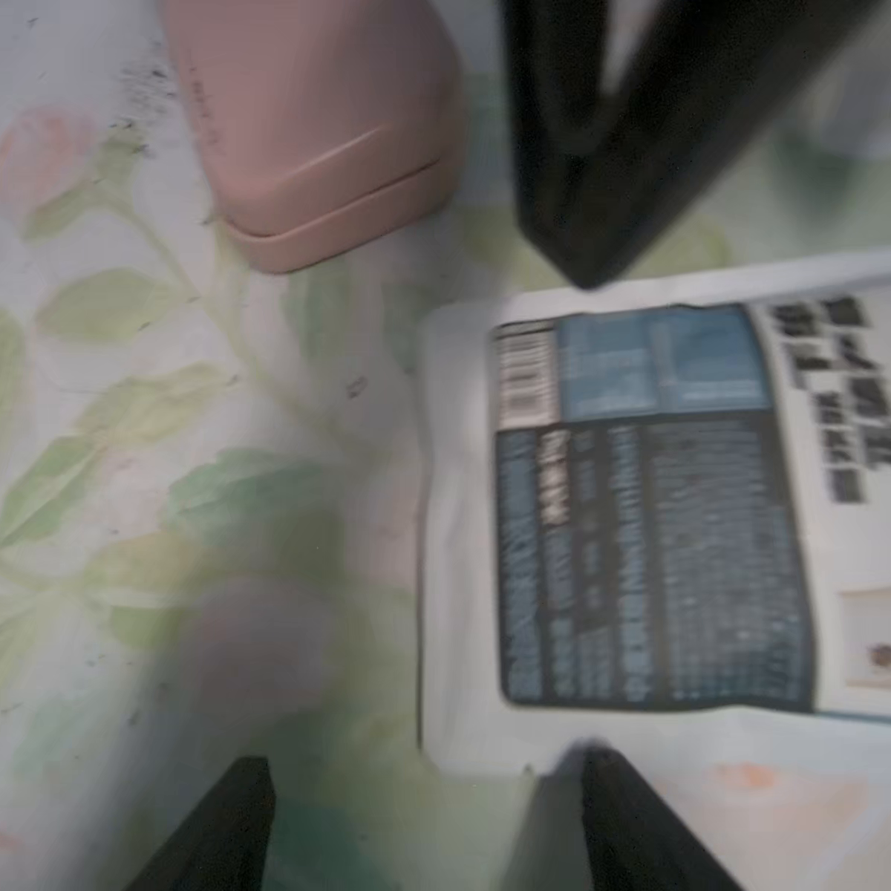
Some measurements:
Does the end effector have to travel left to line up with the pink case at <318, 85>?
Yes.

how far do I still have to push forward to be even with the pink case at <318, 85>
8.2 cm.

